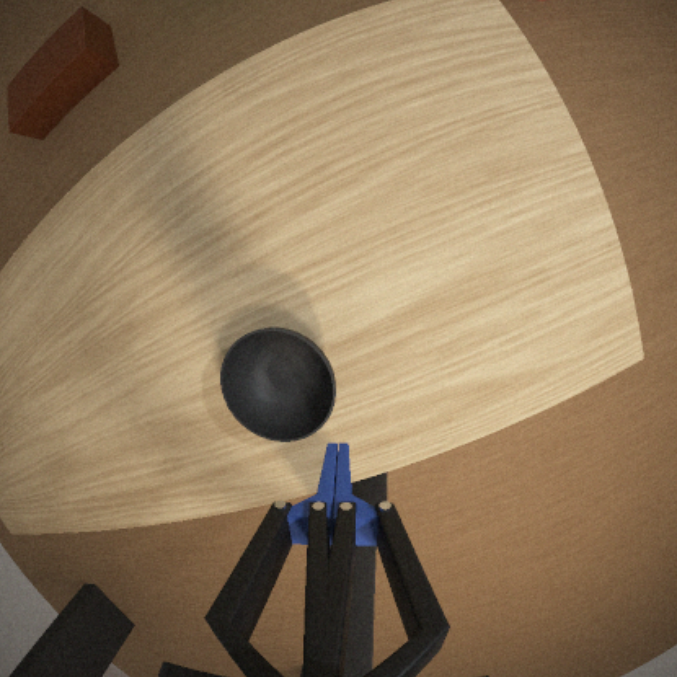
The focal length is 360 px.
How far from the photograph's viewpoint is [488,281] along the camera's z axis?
38.6cm

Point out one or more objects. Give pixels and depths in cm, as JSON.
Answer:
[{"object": "bowl", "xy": [278, 384], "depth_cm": 44.5}]

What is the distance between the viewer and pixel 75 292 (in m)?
0.47

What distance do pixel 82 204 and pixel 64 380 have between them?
12.09 inches

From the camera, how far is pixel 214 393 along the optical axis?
46.6 cm

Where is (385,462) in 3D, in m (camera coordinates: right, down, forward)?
(0.062, 0.166, 0.455)

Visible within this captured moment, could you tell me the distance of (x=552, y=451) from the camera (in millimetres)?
1151

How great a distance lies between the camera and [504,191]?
0.36m

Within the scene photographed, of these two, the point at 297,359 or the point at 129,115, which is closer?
the point at 297,359

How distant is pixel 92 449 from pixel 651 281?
1.72 metres

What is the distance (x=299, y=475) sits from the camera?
47.8 centimetres

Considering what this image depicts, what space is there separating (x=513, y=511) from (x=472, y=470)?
1.014 ft

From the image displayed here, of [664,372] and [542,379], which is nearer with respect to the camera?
[542,379]

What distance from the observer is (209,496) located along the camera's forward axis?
20.19 inches

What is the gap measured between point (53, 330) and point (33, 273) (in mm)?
114

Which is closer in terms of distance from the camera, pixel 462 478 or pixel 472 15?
pixel 472 15

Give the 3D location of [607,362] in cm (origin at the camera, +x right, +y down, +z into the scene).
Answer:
(36.0, 3.5, 38.4)

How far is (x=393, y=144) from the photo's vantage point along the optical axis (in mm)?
365
